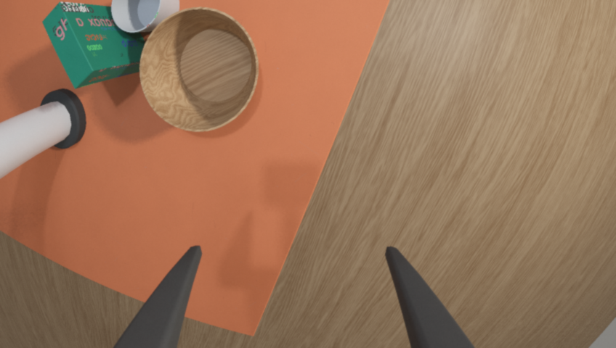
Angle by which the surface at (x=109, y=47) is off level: 90 degrees
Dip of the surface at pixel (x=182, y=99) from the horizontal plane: 75 degrees
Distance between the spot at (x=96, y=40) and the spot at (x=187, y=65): 4.9 inches
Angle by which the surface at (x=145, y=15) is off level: 0 degrees
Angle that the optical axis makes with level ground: 67 degrees
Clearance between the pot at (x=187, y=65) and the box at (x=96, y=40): 0.8 inches
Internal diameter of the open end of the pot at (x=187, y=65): 4.8 inches
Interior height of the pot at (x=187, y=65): 2.9 inches
